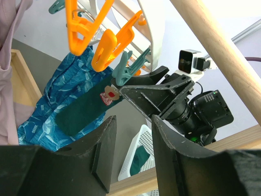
(1) distance from camera to pixel column 128, row 96?
Options: 16.7 cm | 24.9 cm | 37.1 cm | 11.2 cm
Solution: 24.9 cm
(2) How far does the camera sit from pixel column 2, row 140?
Options: 30.0 cm | 43.0 cm | 61.7 cm
Solution: 43.0 cm
(3) Tell me the distance from the camera to pixel column 21, row 133.
Options: 19.6 cm | 12.7 cm | 46.1 cm | 30.0 cm
Solution: 46.1 cm
(4) What distance separates pixel column 208, row 137 from the camera?
Options: 30.3 cm | 45.4 cm | 68.0 cm
Solution: 30.3 cm
(5) What's the depth of pixel column 96, row 134 in this frame?
Options: 20.1 cm | 41.6 cm | 9.7 cm
Solution: 9.7 cm
